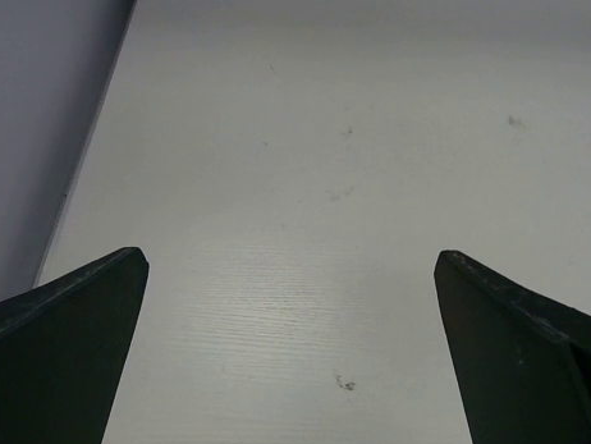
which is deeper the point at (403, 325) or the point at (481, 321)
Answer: the point at (403, 325)
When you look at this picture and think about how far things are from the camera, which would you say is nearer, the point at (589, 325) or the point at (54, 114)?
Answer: the point at (589, 325)
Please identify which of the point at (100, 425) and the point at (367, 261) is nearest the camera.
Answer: the point at (100, 425)
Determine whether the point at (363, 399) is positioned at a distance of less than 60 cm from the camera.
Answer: yes
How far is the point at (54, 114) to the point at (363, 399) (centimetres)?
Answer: roughly 44.0 cm
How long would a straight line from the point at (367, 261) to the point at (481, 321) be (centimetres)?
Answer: roughly 36.5 cm
